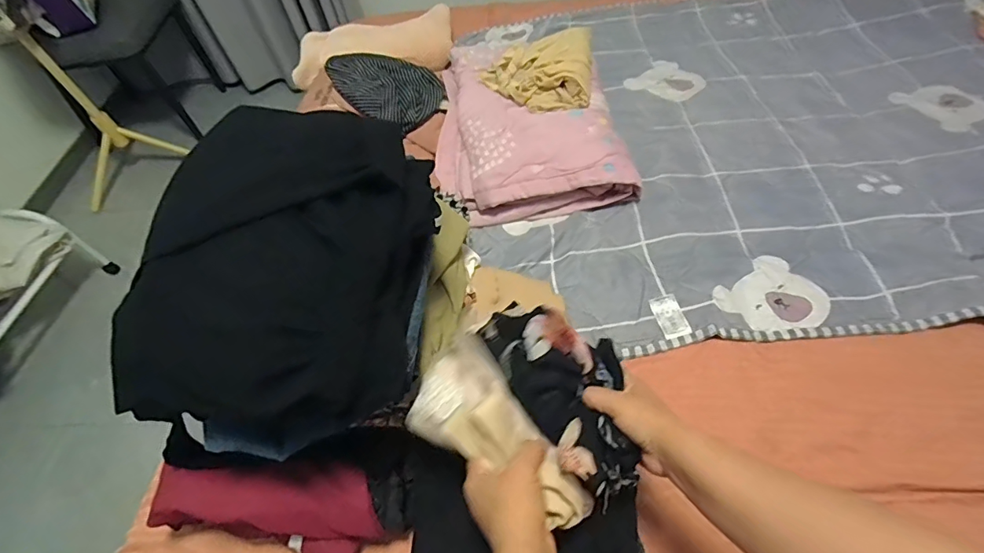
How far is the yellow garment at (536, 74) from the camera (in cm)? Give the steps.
Edge pixels: (480, 74), (592, 74)
Actual span: about 22.0 cm
Apparent span = 592 - 480 = 112 px
Focal length: about 470 px
Distance from the camera = focal length * actual span / apparent span = 470 * 22.0 / 112 = 92.3 cm
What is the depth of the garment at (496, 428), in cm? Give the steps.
Edge pixels: (445, 350), (570, 528)
Actual span: about 20.8 cm
Apparent span = sqrt((570 - 445)^2 + (528 - 350)^2) = 218 px
Distance from the camera = focal length * actual span / apparent span = 470 * 20.8 / 218 = 44.8 cm
